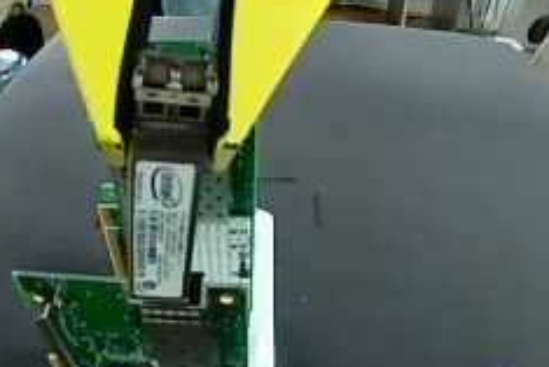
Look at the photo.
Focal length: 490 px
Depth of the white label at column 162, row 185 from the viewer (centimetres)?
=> 9.9 cm
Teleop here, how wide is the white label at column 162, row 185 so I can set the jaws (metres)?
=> 0.013 m
